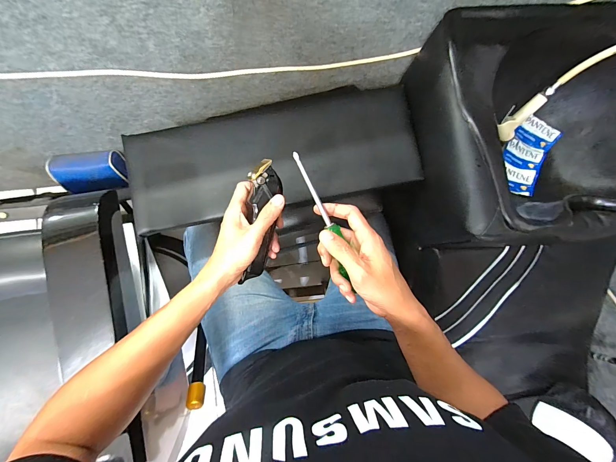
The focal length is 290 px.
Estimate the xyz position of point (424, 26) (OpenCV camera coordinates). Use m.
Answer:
(0.219, -0.384, 0.546)

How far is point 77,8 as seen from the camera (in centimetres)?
42.1

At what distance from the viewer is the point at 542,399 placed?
73.5 cm

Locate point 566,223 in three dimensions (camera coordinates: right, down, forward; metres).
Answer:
(0.461, -0.014, 0.518)

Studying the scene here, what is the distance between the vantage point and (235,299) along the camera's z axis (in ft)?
2.014

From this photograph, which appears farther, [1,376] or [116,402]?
[1,376]

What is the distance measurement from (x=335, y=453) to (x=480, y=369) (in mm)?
702

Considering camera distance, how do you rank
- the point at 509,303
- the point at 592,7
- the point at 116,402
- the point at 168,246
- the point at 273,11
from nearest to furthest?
1. the point at 116,402
2. the point at 273,11
3. the point at 592,7
4. the point at 509,303
5. the point at 168,246

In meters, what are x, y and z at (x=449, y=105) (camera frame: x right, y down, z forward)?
(0.249, -0.222, 0.512)

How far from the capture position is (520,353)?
0.741 metres

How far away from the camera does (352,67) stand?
63.8 centimetres

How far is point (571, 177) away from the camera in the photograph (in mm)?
666

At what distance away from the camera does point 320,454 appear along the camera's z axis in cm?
23.1

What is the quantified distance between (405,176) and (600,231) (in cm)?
37.0

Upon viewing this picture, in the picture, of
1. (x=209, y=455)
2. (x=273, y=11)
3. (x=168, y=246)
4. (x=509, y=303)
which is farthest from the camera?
(x=168, y=246)

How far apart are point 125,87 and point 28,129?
32.9 centimetres

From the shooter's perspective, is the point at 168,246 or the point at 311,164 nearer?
the point at 311,164

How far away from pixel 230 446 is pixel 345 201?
1.571 feet

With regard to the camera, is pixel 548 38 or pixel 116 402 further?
pixel 548 38

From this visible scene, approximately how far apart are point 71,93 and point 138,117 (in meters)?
0.140

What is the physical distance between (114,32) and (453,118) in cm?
58.1

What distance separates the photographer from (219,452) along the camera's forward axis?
0.245 metres

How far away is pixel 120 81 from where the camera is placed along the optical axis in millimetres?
585
